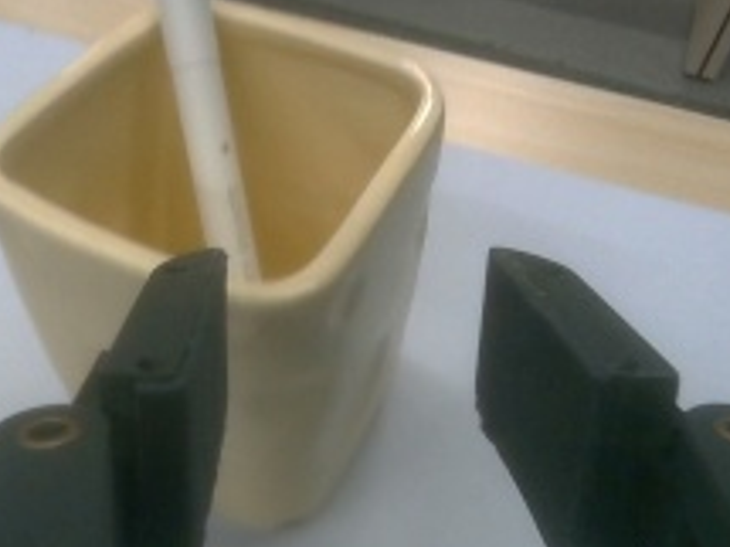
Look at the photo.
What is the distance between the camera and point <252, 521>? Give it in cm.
Somewhere near 20.4 cm.

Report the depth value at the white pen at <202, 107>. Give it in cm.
That's 17.2 cm.

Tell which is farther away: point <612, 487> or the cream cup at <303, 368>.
The cream cup at <303, 368>, I'd say.

